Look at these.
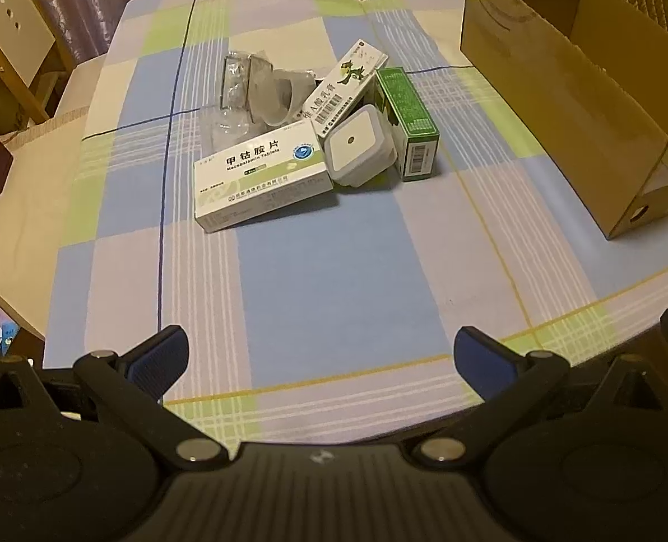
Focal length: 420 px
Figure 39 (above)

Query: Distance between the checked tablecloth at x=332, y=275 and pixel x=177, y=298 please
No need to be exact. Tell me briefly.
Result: Roughly 130 mm in a straight line.
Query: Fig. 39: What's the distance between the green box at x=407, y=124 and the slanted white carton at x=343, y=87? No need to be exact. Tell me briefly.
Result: approx 93 mm
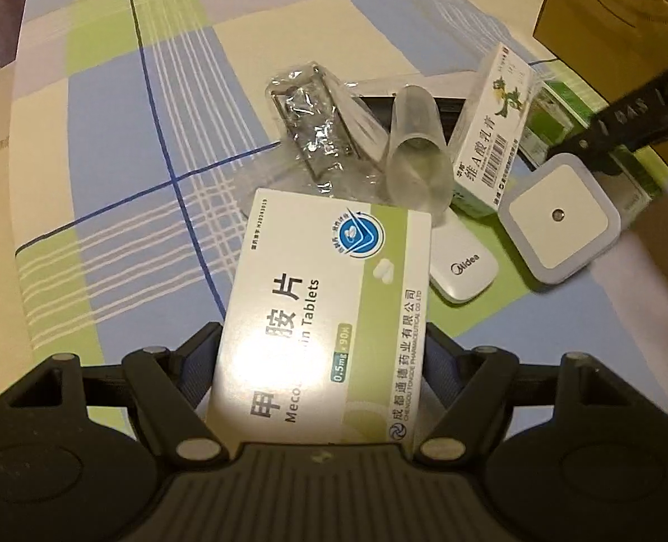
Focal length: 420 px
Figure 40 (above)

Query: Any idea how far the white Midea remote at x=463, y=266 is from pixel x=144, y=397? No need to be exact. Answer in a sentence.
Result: The distance is about 191 mm.
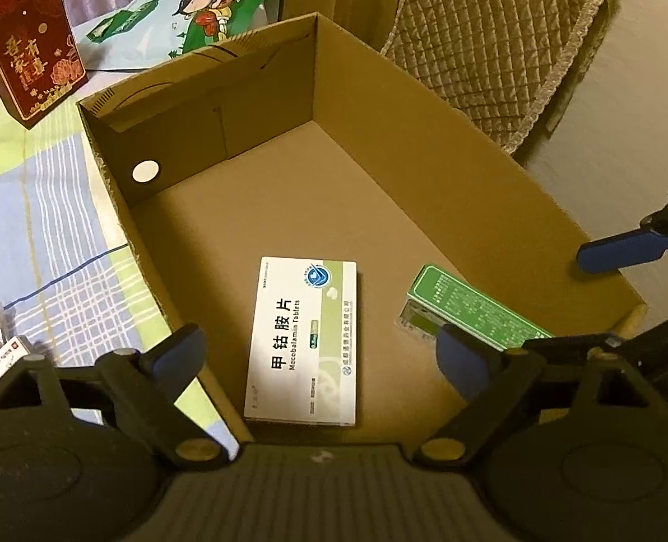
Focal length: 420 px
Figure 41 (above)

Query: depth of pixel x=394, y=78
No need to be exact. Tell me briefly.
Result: About 278 mm.
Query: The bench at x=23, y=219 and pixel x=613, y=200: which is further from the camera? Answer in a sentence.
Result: Pixel x=613, y=200 is further away.
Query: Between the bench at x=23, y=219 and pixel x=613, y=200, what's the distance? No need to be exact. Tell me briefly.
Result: Approximately 941 mm.
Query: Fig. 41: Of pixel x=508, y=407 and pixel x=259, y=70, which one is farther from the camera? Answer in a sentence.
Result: I think pixel x=259, y=70.
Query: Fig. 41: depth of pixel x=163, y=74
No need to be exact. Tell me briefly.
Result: About 263 mm from the camera.
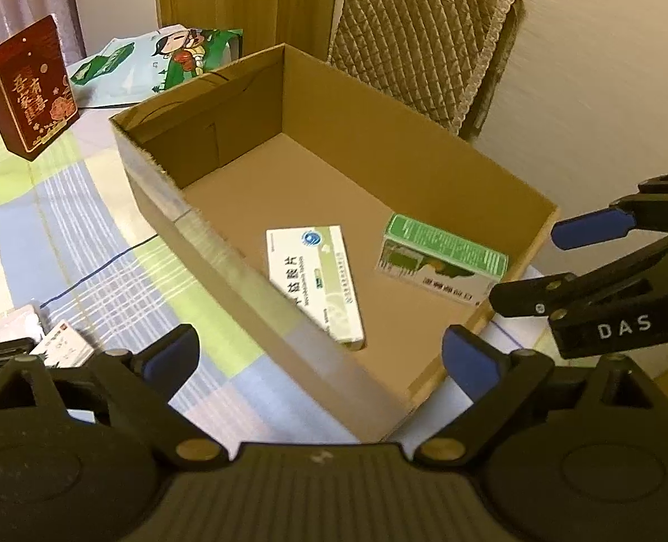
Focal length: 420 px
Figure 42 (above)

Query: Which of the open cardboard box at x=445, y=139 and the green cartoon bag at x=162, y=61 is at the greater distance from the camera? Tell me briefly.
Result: Probably the green cartoon bag.
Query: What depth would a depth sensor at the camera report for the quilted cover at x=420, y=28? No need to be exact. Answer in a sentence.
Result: It's 759 mm away.
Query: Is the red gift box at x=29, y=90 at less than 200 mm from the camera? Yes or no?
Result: no
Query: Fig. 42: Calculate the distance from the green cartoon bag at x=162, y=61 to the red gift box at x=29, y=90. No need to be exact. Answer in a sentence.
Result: They're about 195 mm apart.
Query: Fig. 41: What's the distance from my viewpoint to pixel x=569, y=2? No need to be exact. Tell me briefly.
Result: Approximately 478 mm.
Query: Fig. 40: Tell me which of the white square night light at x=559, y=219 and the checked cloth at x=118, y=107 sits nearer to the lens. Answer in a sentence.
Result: The white square night light is nearer.
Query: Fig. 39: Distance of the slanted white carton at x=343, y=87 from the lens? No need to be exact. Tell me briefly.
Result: 395 mm or so.
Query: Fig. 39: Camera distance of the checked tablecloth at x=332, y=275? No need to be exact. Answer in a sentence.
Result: It's about 339 mm away.
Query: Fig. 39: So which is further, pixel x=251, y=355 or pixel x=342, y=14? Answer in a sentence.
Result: Pixel x=342, y=14 is the more distant one.
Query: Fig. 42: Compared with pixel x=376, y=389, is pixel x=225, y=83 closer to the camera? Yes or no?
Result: no
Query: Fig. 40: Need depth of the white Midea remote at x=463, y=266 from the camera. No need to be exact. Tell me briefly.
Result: Approximately 230 mm.
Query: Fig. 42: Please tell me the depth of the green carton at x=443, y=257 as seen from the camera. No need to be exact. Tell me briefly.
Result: About 352 mm from the camera.
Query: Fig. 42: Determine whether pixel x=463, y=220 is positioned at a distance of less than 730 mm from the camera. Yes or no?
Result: yes
